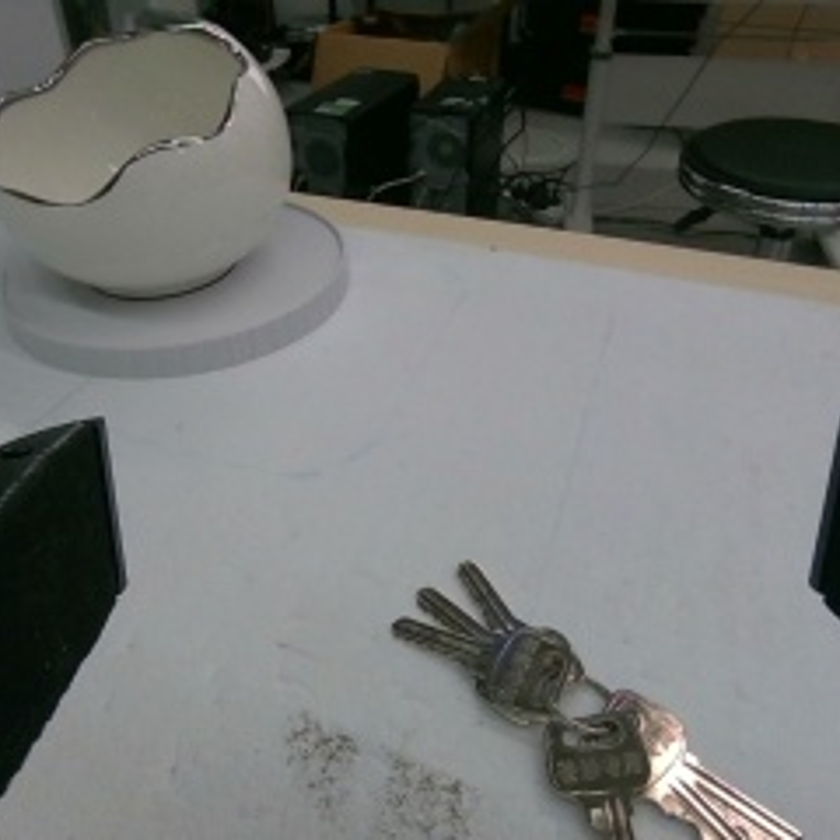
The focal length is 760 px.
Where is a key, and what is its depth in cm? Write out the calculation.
Position in the image: (600, 764)
Edges: (550, 786), (650, 768)
Size in the image = √((650 − 550)² + (786 − 768)²) = 102 px
Real size ≈ 2.5 cm
Distance = focal length × real size / size in the image = 760 × 2.5 / 102 = 18.6 cm
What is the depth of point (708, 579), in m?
0.234
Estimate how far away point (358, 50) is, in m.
2.486
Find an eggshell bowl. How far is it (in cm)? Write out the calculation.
Position in the image: (176, 215)
Edges: (25, 243), (269, 84)
Size in the image = √((269 − 25)² + (243 − 84)²) = 291 px
Real size ≈ 12.0 cm
Distance = focal length × real size / size in the image = 760 × 12.0 / 291 = 31.3 cm
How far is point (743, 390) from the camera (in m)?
0.307
